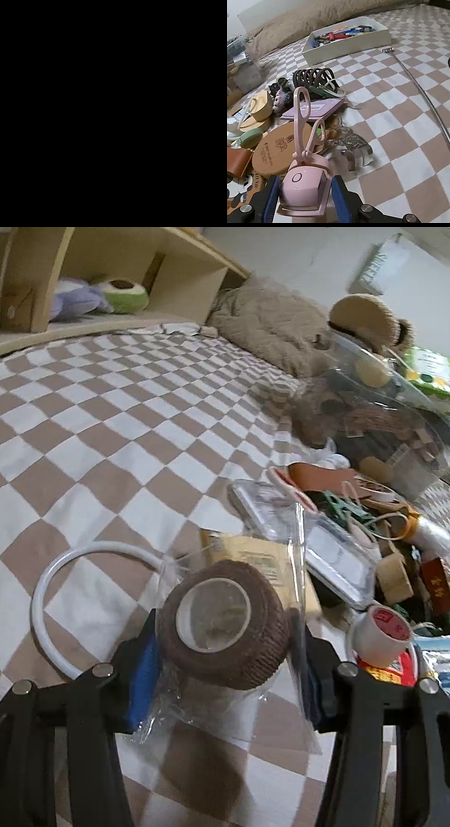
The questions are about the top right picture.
I want to know how far the pink gadget at (x=304, y=185) is from the camera. (in cm) Roughly is fine.
10 cm.
Camera distance of the beige pillow at (x=329, y=10)? (in cm) Roughly is fine.
78 cm.
From the camera, how far is the round cork coaster at (x=276, y=150)? (in cm) Roughly is fine.
18 cm.
